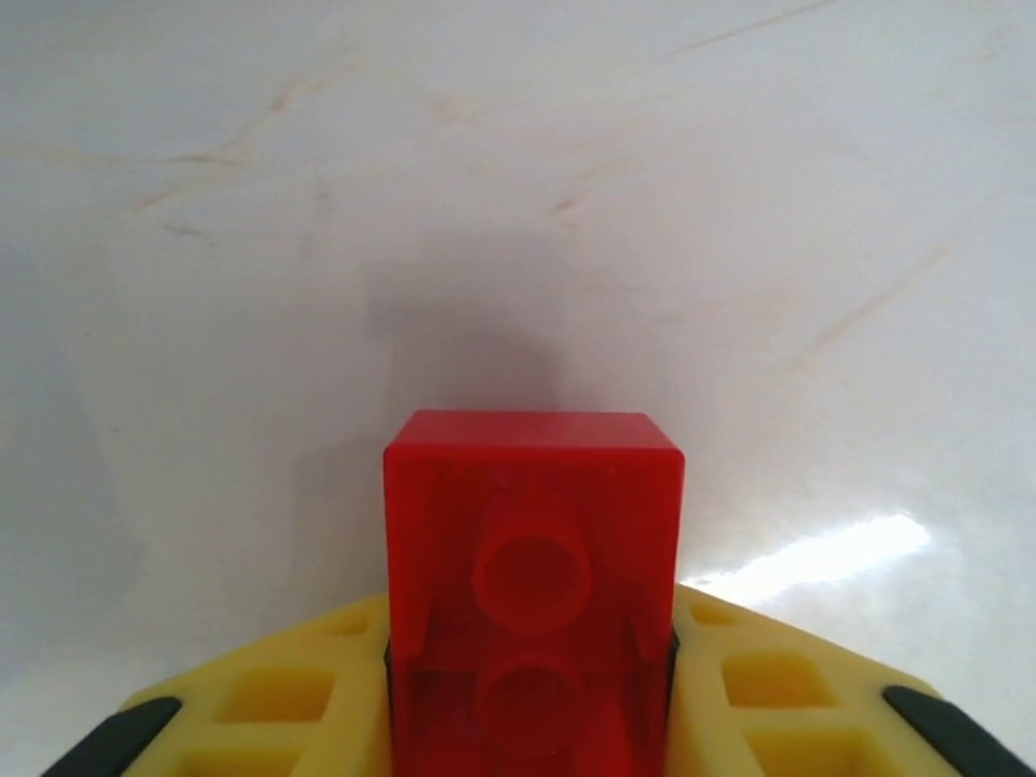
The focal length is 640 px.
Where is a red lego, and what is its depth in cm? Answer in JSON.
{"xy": [534, 522], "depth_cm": 6.6}
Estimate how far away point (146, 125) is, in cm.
8.6
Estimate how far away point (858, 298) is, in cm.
9.8
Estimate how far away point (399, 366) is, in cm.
9.3
